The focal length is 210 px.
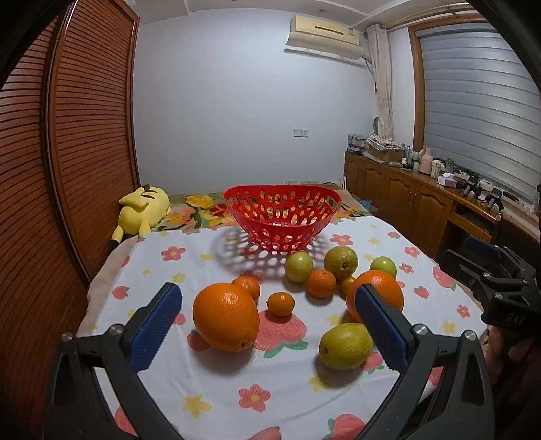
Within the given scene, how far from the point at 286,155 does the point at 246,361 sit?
2.224 meters

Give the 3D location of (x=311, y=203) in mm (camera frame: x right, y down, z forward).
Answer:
(107, -53, 516)

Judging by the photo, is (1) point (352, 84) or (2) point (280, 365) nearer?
(2) point (280, 365)

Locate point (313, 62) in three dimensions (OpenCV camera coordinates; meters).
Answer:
(0.491, -1.797, 1.746)

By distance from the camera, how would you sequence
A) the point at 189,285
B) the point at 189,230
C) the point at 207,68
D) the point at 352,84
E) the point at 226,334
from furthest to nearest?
the point at 352,84, the point at 207,68, the point at 189,230, the point at 189,285, the point at 226,334

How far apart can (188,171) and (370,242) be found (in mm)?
2057

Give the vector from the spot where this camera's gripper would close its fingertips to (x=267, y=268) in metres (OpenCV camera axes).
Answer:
(-0.002, 0.044, 0.245)

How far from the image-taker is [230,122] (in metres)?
1.928

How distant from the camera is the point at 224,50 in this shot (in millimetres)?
1534

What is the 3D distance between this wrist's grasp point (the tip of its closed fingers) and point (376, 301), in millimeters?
69

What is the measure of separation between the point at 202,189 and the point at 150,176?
626 mm

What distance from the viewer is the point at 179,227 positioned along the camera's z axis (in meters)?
1.039

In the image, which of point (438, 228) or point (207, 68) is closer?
point (438, 228)

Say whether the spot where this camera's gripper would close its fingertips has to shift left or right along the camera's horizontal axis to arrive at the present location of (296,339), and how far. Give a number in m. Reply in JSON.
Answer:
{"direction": "right", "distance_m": 0.036}

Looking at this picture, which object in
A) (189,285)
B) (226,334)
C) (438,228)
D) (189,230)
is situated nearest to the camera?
(226,334)

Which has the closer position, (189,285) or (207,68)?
(189,285)

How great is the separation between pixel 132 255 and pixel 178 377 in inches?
11.97

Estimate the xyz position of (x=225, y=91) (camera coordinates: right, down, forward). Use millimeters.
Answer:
(-444, -1352, 1759)

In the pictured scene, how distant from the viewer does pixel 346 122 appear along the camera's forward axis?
213.8 centimetres

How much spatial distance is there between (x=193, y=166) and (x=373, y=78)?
2.457 metres

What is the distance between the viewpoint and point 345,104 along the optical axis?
2025mm

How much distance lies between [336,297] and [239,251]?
0.694 feet

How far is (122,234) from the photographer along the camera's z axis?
0.841 m

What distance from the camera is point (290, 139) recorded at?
2.138m

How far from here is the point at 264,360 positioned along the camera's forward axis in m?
0.211

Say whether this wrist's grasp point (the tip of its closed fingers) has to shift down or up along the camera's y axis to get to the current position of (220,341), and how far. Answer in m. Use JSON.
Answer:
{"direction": "down", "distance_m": 0.087}

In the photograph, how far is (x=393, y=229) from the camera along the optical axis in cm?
50.5
